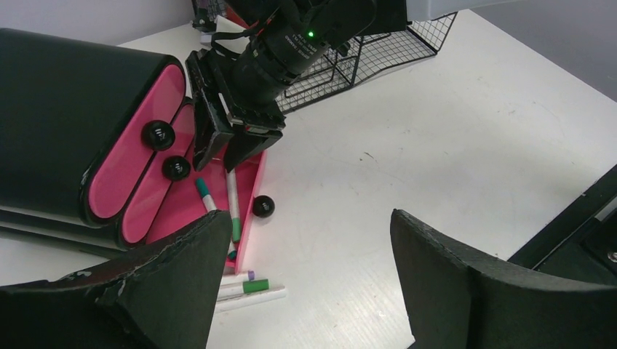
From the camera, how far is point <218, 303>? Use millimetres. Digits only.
366
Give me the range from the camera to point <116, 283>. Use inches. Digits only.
2.5
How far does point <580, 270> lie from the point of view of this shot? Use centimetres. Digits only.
41.7
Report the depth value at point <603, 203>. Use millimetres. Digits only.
475
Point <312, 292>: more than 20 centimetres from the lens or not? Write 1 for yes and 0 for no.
1
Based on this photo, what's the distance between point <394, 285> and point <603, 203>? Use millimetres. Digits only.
362
